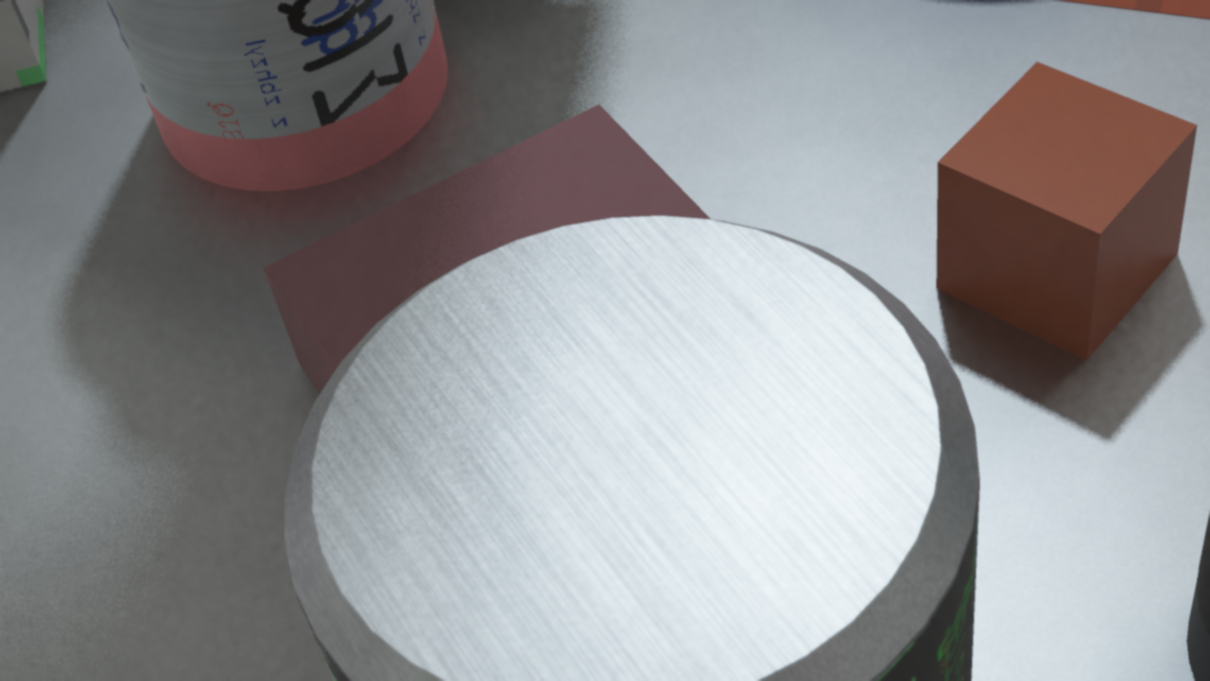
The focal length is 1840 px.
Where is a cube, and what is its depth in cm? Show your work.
Position in the image: (1062, 207)
Edges: (1003, 320), (1113, 92)
Apparent size = √((1113 - 1003)² + (320 - 92)²) = 253 px
True size ≈ 4.6 cm
Distance from the camera = focal length × true size / apparent size = 1840 × 4.6 / 253 = 33.5 cm
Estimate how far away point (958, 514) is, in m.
0.184
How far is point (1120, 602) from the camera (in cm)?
30.0
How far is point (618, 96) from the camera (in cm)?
39.9
